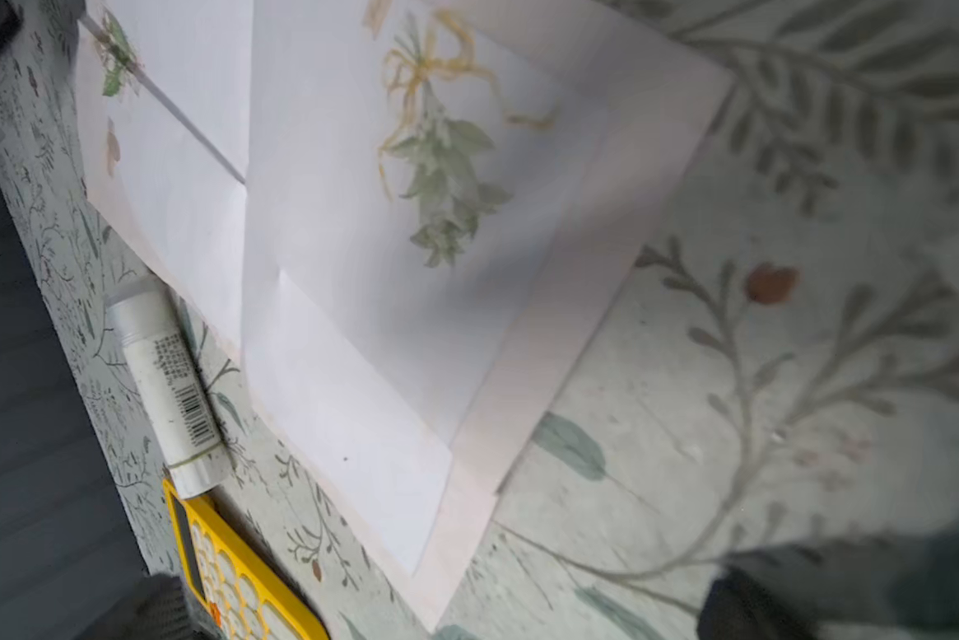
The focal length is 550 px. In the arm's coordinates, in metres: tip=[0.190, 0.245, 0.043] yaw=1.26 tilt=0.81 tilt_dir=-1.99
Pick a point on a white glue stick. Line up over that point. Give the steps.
White glue stick: at (160, 360)
Where the gripper would land: (558, 499)
Offset right in the image ≈ -0.209 m
Offset up in the image ≈ -0.046 m, after correcting for the viewing angle (in raw pixels, the point is above the landing spot)
Image right, in the arm's axes = (cos(yaw), sin(yaw)) = (cos(1.26), sin(1.26)) = (0.306, 0.952)
Image up, in the arm's axes = (-sin(yaw), cos(yaw)) = (-0.952, 0.306)
Move = offset right × image right + offset up × image up = -0.209 × (0.306, 0.952) + (-0.046) × (-0.952, 0.306) = (-0.020, -0.213) m
New position = tip + move = (0.190, 0.245) + (-0.020, -0.213) = (0.170, 0.032) m
Length of the move = √((-0.020)² + (-0.213)²) = 0.214 m
Lined up before the move (within 0.02 m)? 0.214 ≥ 0.02, so no
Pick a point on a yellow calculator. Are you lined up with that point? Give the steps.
Yellow calculator: at (275, 632)
Where the gripper would land: (558, 499)
Offset right in the image ≈ -0.134 m
Offset up in the image ≈ -0.151 m
Image right, in the arm's axes = (cos(yaw), sin(yaw)) = (cos(1.26), sin(1.26)) = (0.306, 0.952)
Image up, in the arm's axes = (-sin(yaw), cos(yaw)) = (-0.952, 0.306)
Move = offset right × image right + offset up × image up = -0.134 × (0.306, 0.952) + (-0.151) × (-0.952, 0.306) = (0.103, -0.174) m
New position = tip + move = (0.190, 0.245) + (0.103, -0.174) = (0.293, 0.071) m
Length of the move = √(0.103² + (-0.174)²) = 0.202 m
Lined up (within 0.02 m)? 0.202 ≥ 0.02, so no
